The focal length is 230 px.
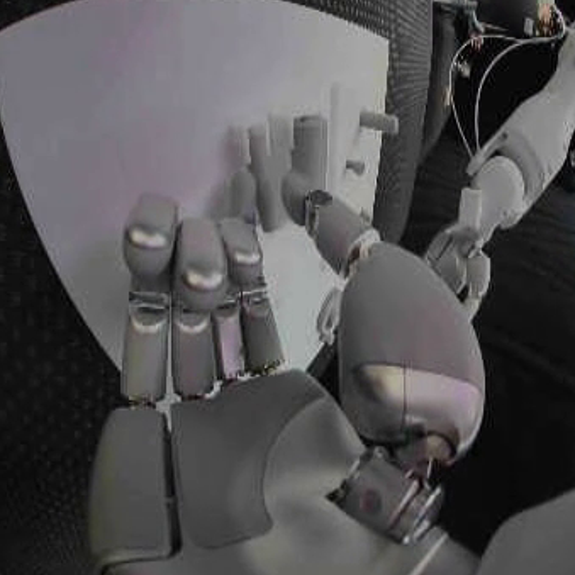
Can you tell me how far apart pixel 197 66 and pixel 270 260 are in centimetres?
13.4

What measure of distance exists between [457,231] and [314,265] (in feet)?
0.89

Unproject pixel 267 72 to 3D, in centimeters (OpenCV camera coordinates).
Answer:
(-1.3, -11.2, 12.0)

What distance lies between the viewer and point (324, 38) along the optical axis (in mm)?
140

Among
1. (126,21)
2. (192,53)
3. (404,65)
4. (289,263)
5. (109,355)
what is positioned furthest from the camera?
(404,65)

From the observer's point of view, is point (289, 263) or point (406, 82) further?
point (406, 82)

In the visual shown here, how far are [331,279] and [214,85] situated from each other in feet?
0.84

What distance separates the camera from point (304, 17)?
0.12 metres

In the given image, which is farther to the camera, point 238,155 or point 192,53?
point 238,155

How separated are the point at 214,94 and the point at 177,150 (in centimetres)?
3.3

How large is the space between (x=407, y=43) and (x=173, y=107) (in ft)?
1.42

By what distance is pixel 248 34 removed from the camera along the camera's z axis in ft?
0.32

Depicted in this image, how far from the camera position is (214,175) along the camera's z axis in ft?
0.41

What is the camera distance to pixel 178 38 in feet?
0.24

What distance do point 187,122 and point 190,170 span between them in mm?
22

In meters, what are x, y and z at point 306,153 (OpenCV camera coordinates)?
(0.013, -0.072, 0.142)

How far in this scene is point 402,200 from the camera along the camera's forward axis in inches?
22.47

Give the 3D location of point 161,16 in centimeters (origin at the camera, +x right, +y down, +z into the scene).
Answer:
(-6.0, -9.8, 6.3)

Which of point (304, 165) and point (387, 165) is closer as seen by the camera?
point (304, 165)

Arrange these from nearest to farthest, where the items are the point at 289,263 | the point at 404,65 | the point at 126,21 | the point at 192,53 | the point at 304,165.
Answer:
the point at 126,21
the point at 192,53
the point at 304,165
the point at 289,263
the point at 404,65

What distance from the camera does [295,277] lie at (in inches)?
9.57

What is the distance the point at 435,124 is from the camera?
1.05m

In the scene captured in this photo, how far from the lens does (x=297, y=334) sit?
30.4 cm
